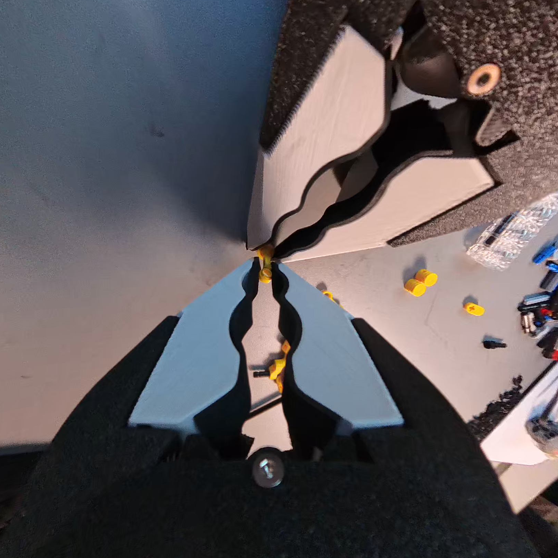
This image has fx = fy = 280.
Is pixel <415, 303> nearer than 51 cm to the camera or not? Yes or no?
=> yes
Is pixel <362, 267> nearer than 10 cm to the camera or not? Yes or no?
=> no
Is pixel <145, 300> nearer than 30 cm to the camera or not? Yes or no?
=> yes
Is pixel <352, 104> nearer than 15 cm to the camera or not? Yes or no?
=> yes
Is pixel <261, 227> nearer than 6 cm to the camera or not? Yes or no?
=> no
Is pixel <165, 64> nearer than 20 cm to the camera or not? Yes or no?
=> yes
